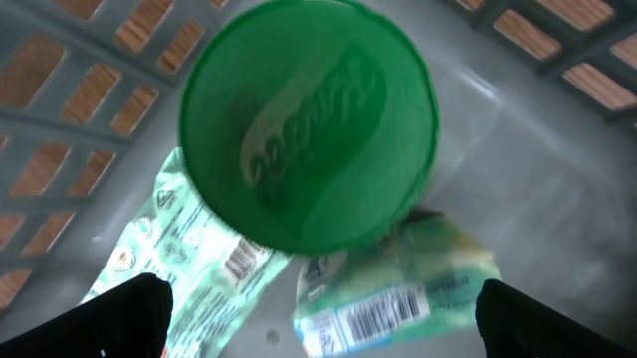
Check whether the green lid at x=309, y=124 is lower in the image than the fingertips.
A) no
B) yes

A) no

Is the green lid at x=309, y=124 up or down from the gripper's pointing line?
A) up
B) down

A) up

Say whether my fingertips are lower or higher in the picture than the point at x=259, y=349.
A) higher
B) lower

A) higher

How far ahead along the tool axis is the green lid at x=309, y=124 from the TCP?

0.008 m

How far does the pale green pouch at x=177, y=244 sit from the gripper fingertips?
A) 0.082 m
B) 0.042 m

A) 0.082 m

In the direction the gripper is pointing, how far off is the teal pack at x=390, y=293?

0.015 m

